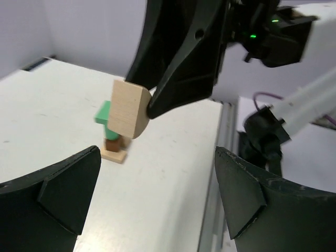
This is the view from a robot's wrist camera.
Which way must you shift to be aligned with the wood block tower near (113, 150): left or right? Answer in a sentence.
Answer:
Horizontally, the wood block tower near (113, 150) is offset from the gripper to the left.
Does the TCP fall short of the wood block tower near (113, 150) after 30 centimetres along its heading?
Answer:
no
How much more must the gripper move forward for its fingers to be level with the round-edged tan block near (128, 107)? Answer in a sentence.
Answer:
Depth-wise, along the approach, the round-edged tan block near (128, 107) lies in front of the fingers by 0.030 metres.
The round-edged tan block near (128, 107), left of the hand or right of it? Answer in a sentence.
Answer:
To grasp the round-edged tan block near (128, 107), the jaws have to slide left.
